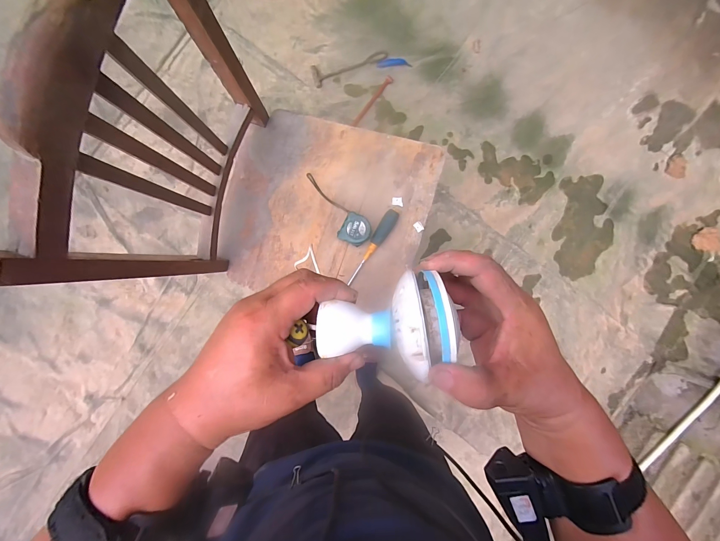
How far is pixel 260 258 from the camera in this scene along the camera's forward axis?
673 millimetres

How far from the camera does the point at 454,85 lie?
1159 millimetres

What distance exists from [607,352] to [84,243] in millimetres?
2025

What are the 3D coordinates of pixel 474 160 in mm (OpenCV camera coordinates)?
(446, -426, 1179)

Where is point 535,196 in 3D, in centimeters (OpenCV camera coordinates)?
(69.9, -29.4, 120.8)

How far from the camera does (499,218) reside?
3.940 feet

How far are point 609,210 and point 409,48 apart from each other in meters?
1.016

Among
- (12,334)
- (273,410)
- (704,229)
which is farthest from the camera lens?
(704,229)

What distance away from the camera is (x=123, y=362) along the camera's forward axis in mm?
1078

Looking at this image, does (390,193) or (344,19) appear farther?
(344,19)

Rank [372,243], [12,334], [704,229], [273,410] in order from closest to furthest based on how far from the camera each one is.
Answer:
[273,410], [372,243], [12,334], [704,229]

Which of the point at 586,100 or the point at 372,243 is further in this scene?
the point at 586,100

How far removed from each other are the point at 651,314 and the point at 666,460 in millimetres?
554

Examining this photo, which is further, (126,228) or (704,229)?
(704,229)

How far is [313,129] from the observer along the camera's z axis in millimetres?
667

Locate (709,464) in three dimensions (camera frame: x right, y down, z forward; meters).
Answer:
(1.295, 0.719, 1.125)

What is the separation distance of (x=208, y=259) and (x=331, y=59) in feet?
3.059

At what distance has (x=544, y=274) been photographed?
122.2cm

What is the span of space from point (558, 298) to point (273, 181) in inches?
46.62

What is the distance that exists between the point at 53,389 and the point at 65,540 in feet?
4.258

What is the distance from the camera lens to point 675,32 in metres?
1.078

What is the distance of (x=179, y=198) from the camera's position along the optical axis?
0.467 meters

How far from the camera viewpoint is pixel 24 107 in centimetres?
23.8
